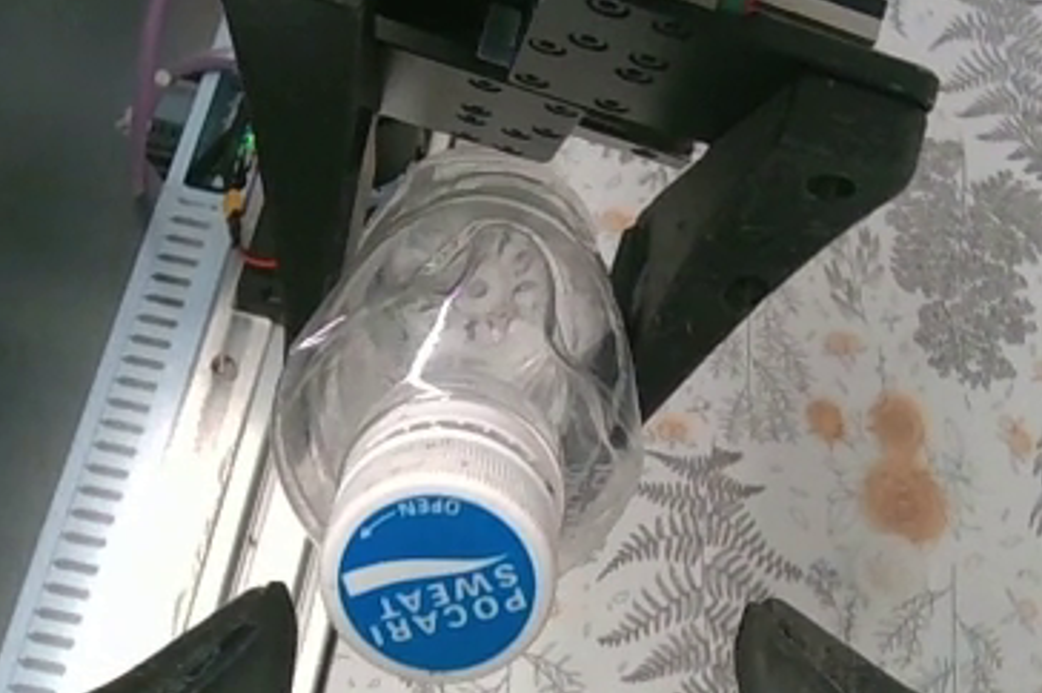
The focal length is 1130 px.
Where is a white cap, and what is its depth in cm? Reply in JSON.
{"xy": [442, 565], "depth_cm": 13.6}
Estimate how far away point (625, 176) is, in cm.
59.6
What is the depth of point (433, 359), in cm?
16.9
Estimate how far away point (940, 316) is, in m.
0.60
